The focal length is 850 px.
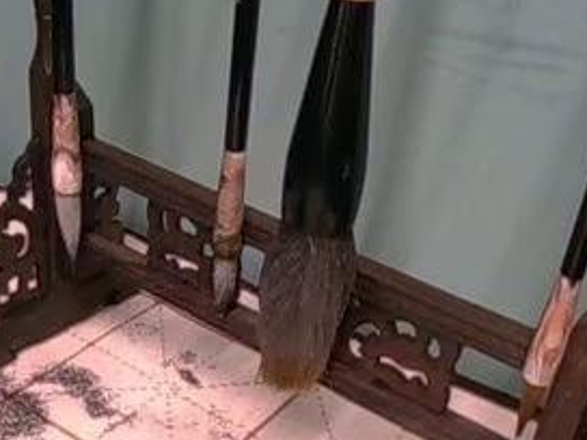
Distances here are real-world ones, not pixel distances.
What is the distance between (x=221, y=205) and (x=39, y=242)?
120 millimetres

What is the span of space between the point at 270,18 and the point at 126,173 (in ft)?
0.368

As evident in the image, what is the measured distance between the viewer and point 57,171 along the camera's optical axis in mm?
344

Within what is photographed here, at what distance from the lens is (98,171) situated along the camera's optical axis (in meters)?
0.357

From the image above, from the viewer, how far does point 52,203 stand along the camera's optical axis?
0.374 metres

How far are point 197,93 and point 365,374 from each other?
7.82 inches

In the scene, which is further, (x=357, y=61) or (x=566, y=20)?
(x=566, y=20)

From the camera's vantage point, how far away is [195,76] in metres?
0.443

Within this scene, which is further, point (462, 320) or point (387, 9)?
point (387, 9)

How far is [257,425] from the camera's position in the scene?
0.368 m

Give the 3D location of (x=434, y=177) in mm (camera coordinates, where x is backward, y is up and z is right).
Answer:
(-399, 19, 65)

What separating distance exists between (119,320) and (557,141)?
0.223 metres

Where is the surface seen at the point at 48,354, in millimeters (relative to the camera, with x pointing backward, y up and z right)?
(-397, -64, -117)

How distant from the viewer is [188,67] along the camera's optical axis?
0.444m

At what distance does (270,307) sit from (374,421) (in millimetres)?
122

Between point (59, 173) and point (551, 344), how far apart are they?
0.203 metres

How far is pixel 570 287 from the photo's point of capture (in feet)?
0.788

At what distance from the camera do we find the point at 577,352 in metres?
0.252

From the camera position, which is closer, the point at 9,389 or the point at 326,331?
the point at 326,331

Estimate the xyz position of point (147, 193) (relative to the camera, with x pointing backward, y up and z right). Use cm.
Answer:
(-34.5, 1.1, -5.9)

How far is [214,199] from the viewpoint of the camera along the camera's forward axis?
327mm
